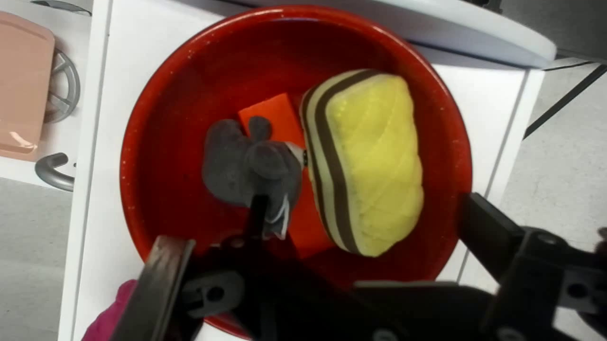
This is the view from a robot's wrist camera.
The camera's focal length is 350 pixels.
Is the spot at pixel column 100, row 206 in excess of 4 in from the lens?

yes

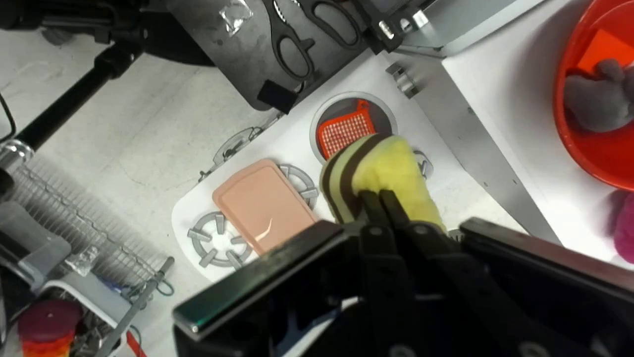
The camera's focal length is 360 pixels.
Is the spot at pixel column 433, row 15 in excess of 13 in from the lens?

yes

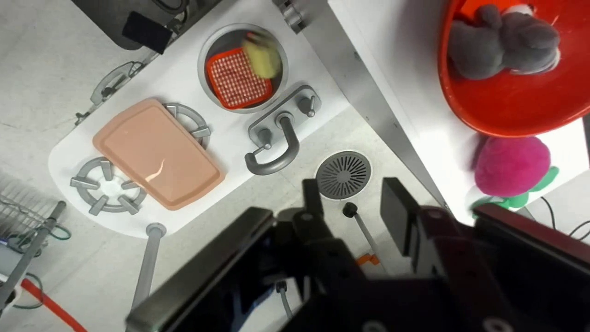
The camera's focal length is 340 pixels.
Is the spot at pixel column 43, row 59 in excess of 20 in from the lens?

yes

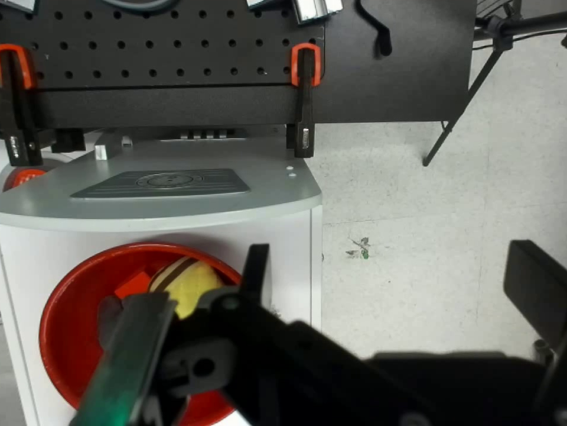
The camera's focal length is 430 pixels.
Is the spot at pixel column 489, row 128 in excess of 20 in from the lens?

yes

